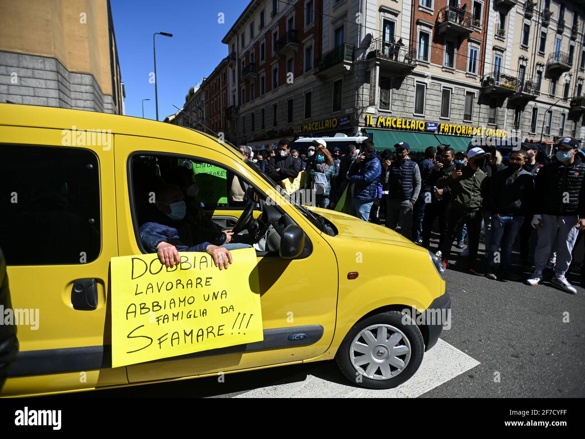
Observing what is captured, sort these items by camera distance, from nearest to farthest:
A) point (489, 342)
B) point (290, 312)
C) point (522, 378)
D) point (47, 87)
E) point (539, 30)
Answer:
point (290, 312) < point (522, 378) < point (489, 342) < point (47, 87) < point (539, 30)

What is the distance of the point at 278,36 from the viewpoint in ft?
91.0

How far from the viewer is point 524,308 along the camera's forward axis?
4051 millimetres

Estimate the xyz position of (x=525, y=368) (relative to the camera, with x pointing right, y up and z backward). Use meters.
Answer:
(2.13, -1.36, -2.82)

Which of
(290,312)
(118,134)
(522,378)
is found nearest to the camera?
(118,134)

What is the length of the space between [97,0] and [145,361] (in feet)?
59.3

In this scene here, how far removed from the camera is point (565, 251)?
183 inches

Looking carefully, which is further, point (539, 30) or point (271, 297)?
point (539, 30)

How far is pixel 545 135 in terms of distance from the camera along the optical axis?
3088 cm

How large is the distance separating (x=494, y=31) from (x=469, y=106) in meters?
6.13

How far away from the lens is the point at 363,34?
18.7m

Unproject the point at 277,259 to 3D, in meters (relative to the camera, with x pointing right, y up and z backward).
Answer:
(-0.10, -0.27, -2.06)

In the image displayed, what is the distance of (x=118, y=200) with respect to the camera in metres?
1.80

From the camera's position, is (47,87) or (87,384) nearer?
(87,384)

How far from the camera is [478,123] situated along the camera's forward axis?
2510 cm

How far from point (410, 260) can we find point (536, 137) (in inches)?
1449

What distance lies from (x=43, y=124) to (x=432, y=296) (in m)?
2.83

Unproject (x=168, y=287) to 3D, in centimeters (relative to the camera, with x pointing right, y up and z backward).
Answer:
(-75, -41, -185)

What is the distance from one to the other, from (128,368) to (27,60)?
9346 mm

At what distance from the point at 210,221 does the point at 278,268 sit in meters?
1.23

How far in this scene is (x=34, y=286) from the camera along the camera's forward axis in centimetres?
167

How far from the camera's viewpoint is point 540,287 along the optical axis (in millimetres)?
4759
